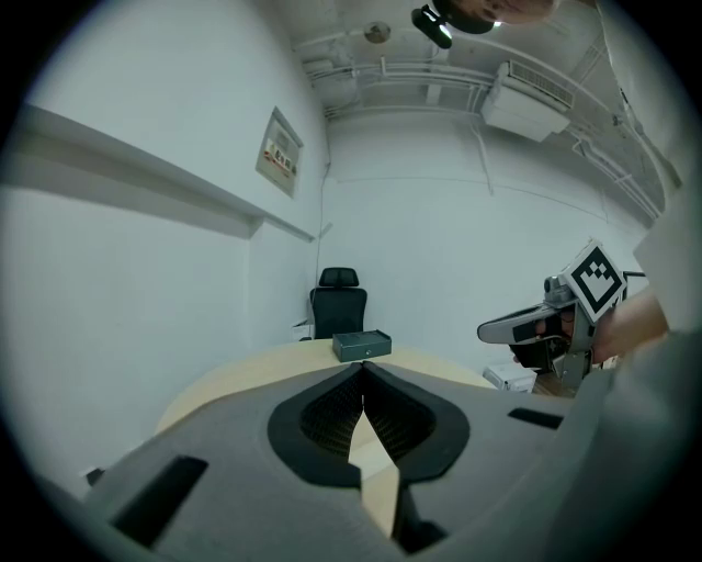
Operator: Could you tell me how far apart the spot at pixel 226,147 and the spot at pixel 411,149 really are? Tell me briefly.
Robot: Estimated: 1.67 m.
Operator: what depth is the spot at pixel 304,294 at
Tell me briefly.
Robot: Close to 1.47 m.
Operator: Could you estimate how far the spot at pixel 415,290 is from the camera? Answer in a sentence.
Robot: I'd say 1.46 m.
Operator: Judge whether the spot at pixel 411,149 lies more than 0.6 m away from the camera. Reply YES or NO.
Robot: YES
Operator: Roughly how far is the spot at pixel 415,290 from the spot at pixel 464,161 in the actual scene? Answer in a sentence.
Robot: It's about 1.47 m.
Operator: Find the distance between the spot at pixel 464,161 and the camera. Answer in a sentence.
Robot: That's 1.33 m.
